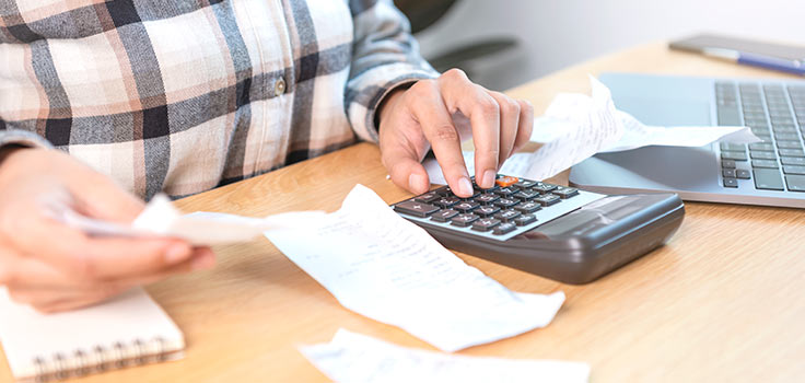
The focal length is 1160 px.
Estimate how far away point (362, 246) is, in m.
0.623
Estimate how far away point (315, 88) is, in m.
0.865
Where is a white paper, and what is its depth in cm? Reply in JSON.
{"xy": [408, 277], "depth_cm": 59.0}
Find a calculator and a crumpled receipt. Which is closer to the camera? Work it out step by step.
Calculator: pixel (547, 227), depth ≈ 60.9 cm
Crumpled receipt: pixel (594, 135), depth ≈ 74.5 cm
Comparison: 60.9 < 74.5
Closer to the camera: calculator
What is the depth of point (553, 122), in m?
0.862
